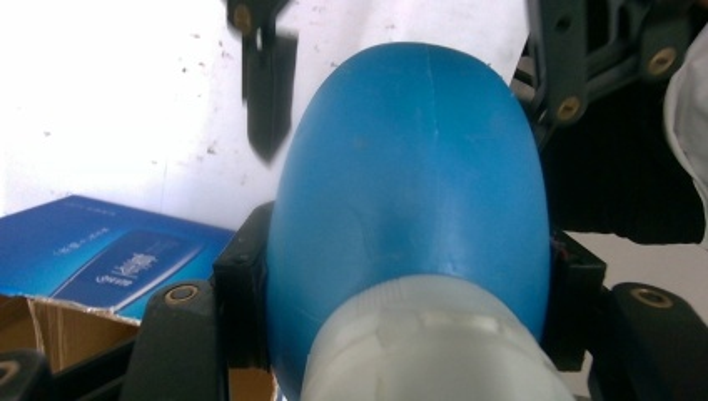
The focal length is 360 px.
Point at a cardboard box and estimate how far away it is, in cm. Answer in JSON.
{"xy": [92, 253], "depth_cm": 27.1}
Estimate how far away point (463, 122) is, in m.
0.070
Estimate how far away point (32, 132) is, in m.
0.346
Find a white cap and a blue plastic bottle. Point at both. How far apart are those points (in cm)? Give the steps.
White cap: pixel (423, 340), depth ≈ 4.7 cm
Blue plastic bottle: pixel (411, 197), depth ≈ 6.5 cm
Gap in the image plane ≈ 1.9 cm
Depth gap = 6.5 − 4.7 = 1.8 cm
Distance = √(gap in the image plane² + depth gap²) = √(1.9² + 1.8²) = 2.6 cm
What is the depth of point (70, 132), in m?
0.347
